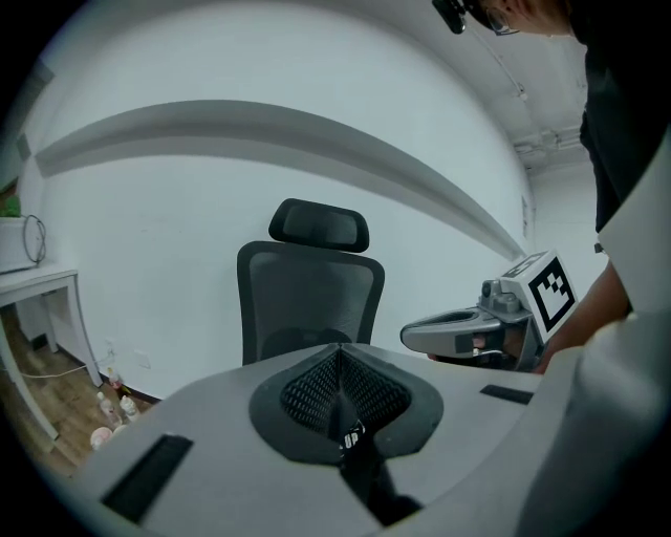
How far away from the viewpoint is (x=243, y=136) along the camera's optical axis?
469 millimetres

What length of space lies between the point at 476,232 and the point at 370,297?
114.5 cm

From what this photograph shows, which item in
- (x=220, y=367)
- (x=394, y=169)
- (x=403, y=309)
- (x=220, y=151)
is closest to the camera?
(x=220, y=151)

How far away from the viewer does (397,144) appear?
513 millimetres

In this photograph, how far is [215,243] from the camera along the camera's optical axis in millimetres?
488

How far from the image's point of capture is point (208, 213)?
1.533ft

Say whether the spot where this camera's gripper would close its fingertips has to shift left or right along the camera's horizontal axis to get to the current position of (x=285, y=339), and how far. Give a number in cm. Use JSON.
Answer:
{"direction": "left", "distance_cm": 17.3}

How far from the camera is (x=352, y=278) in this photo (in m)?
0.575

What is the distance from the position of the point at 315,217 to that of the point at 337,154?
320 millimetres

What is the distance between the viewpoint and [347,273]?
0.572m

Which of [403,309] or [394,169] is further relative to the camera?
[403,309]

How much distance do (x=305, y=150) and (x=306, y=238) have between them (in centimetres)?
38.0

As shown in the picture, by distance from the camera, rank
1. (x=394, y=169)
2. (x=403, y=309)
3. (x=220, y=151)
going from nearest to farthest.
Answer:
1. (x=220, y=151)
2. (x=394, y=169)
3. (x=403, y=309)

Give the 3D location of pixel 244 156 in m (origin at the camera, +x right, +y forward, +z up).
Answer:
(-0.354, 0.485, 0.429)

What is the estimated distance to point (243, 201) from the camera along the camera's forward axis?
508 millimetres

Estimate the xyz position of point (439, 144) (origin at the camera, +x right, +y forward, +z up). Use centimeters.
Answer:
(51.9, 59.2, 62.5)

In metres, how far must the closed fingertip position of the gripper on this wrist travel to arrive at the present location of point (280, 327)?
0.438

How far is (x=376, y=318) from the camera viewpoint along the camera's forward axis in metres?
0.738

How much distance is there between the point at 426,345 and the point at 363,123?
27.22 inches

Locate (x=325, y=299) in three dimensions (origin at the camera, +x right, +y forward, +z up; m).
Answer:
(-0.039, 0.540, -0.109)

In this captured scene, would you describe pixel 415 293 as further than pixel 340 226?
Yes

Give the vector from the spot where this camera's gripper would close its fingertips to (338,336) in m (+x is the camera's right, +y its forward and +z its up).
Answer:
(-0.004, 0.418, -0.186)

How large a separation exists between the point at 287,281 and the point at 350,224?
0.306m

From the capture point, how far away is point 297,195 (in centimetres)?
57.0

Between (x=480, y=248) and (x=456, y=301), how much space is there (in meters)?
0.539

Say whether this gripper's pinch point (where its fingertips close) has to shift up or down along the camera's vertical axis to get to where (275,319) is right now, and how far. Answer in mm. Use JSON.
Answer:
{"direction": "down", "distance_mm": 114}

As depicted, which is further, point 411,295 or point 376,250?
point 411,295
